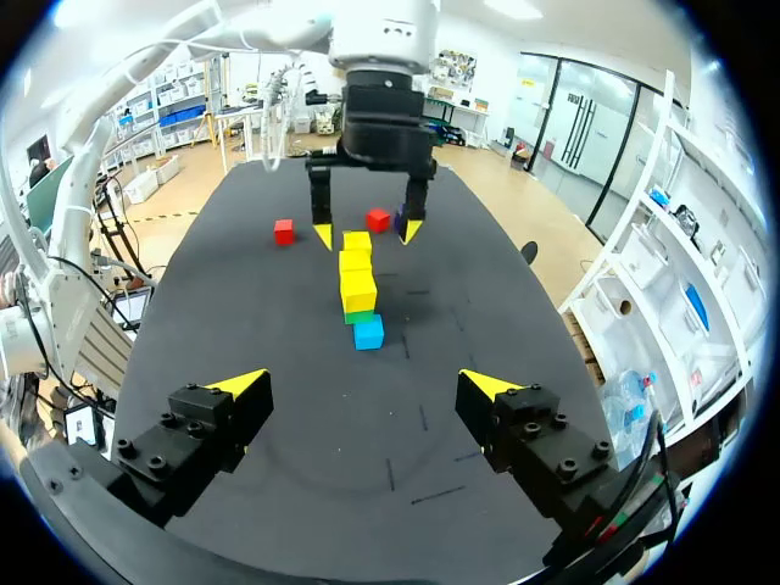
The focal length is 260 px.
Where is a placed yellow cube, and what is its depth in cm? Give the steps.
Position in the image: (350, 258)
Edge pixels: (339, 262), (369, 262)
Apparent size = 369 − 339 = 30 px
Physical size ≈ 3.2 cm
Depth = focal length × physical size / apparent size = 260 × 3.2 / 30 = 27.7 cm
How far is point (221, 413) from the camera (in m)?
0.06
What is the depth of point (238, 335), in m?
0.29
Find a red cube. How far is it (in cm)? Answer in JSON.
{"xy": [378, 218], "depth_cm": 44.0}
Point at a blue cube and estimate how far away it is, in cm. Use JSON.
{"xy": [369, 334], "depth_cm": 28.0}
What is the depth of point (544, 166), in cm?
323.5
